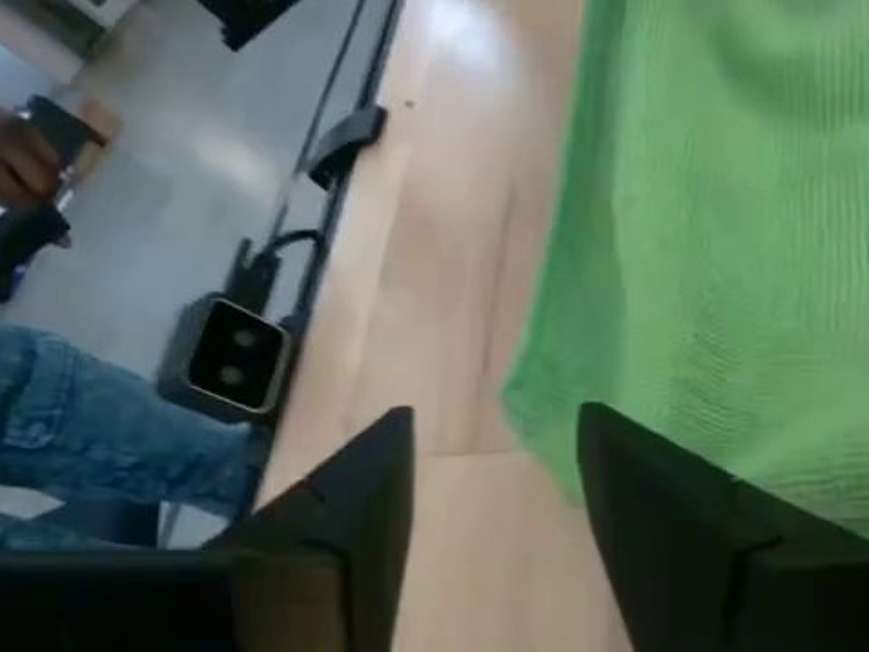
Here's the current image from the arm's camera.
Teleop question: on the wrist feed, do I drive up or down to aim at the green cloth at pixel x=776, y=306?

Up.

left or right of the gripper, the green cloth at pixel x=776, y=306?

Right.

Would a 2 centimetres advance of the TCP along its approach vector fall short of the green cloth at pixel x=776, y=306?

Yes.

